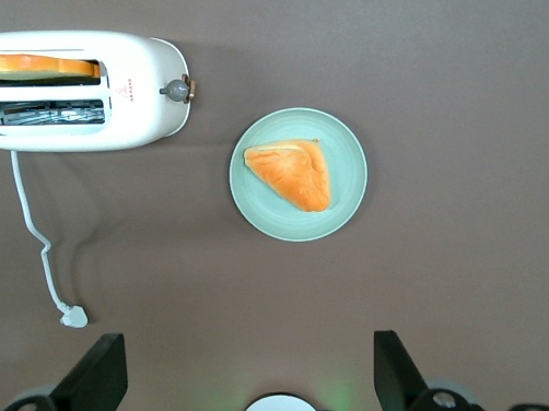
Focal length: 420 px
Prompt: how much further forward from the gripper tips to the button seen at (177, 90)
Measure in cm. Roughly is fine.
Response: 33 centimetres

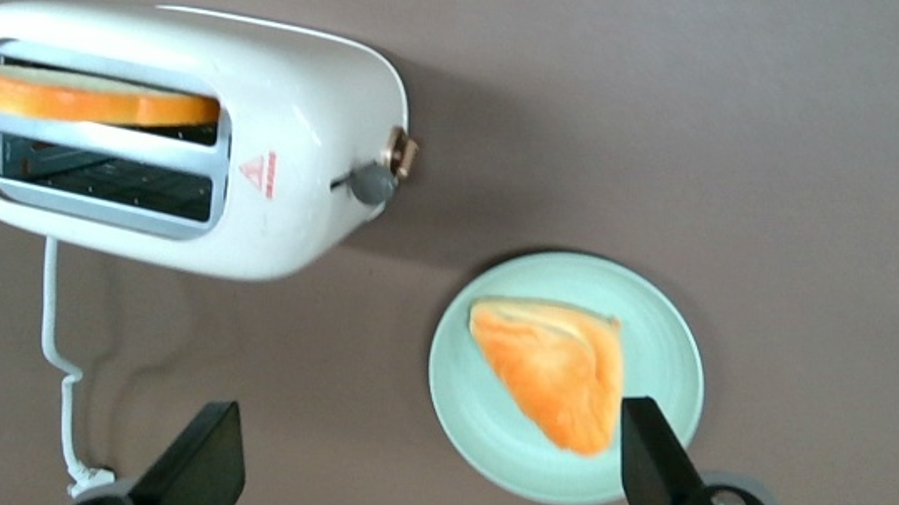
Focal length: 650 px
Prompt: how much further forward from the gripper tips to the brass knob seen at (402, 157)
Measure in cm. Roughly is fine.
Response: 29 centimetres

